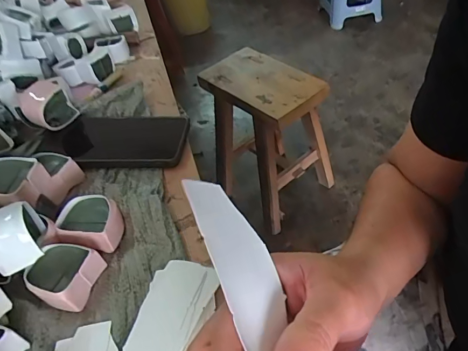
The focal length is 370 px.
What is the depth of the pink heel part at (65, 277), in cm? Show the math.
Edges: (81, 245), (48, 304)
Real span ≈ 5.5 cm
Apparent span = √((81 − 48)² + (304 − 245)²) = 68 px
Depth = focal length × real span / apparent span = 370 × 5.5 / 68 = 29.9 cm
